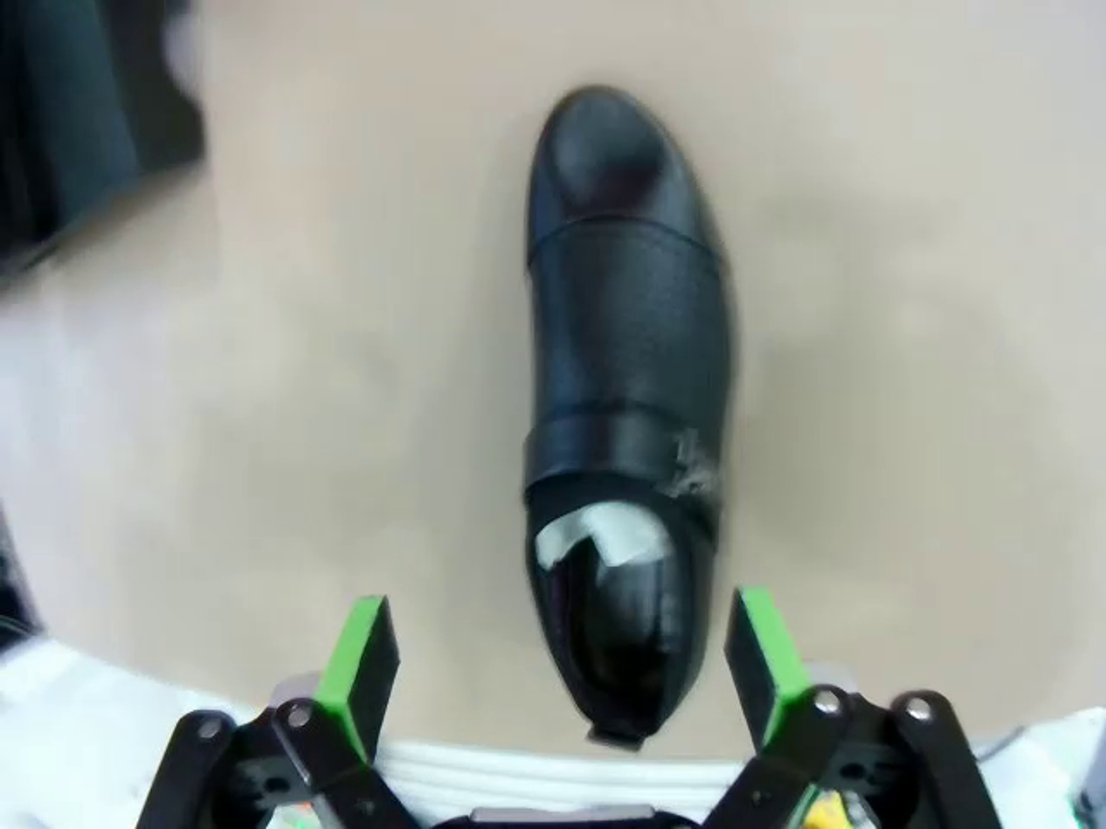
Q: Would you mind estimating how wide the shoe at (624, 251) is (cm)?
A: 7.5cm.
